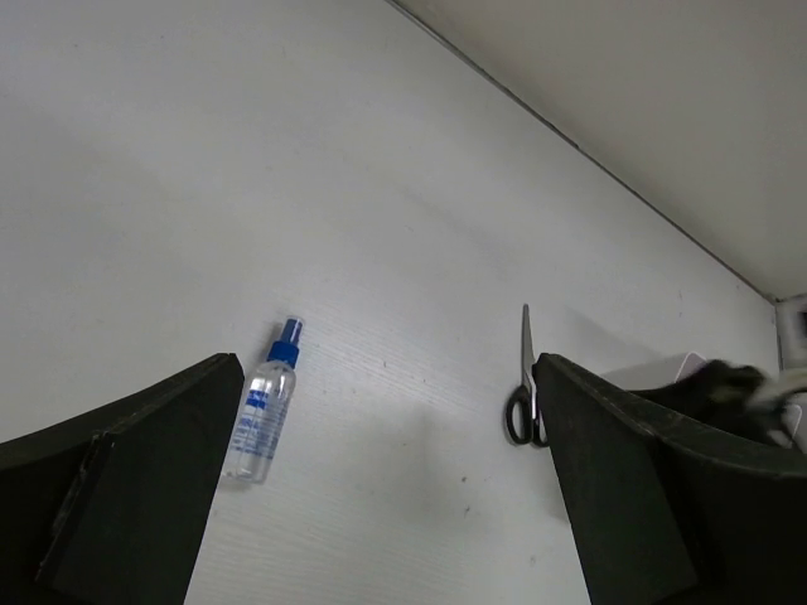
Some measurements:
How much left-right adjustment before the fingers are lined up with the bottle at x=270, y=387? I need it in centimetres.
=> left: 10 cm
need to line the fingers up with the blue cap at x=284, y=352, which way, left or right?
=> left
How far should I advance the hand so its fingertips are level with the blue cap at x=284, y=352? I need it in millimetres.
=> 136 mm
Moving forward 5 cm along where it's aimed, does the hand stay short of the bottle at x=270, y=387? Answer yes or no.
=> yes
